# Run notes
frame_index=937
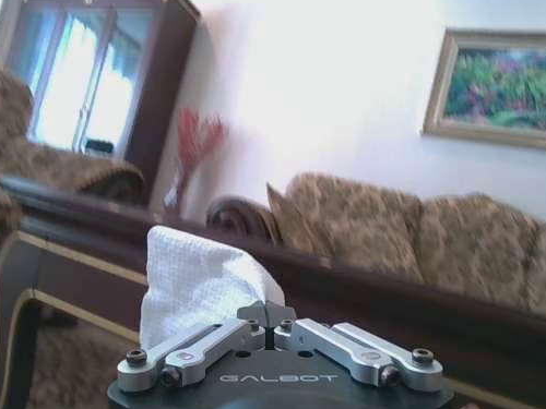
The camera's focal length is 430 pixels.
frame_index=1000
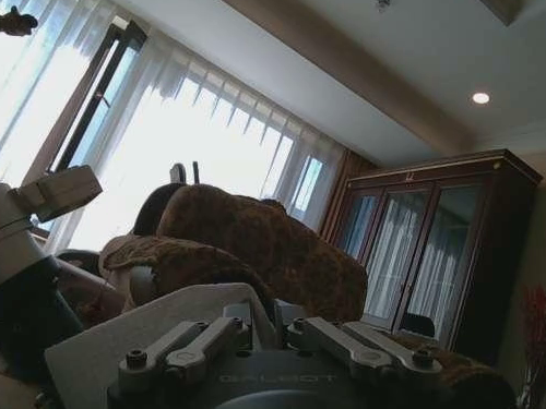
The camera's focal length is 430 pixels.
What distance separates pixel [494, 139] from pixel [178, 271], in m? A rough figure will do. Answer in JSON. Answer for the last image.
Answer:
{"result_m": 3.3}
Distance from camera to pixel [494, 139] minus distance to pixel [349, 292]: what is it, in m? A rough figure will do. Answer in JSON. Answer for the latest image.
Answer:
{"result_m": 1.6}
